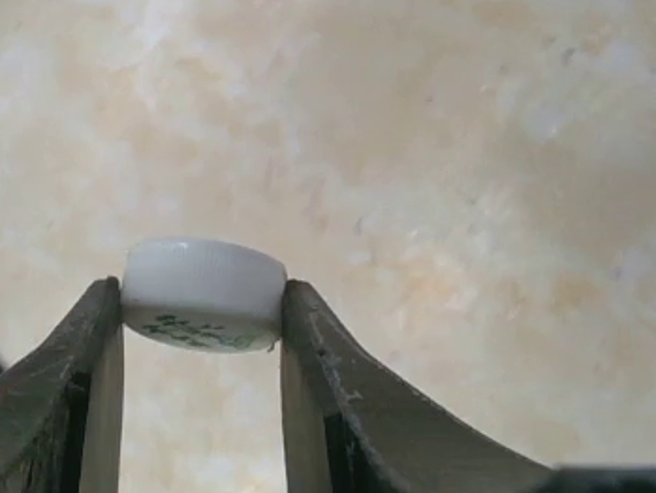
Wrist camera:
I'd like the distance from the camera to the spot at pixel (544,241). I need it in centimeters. Its depth is about 26.4 centimeters.
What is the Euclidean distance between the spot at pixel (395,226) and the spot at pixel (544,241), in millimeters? Around 49 millimeters, point to point.
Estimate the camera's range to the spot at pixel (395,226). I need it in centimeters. Maybe 28.4 centimeters.
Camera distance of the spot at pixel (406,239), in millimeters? 283 millimeters or so.
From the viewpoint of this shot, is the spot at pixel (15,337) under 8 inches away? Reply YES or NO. NO
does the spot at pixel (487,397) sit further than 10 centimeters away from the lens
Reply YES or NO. YES
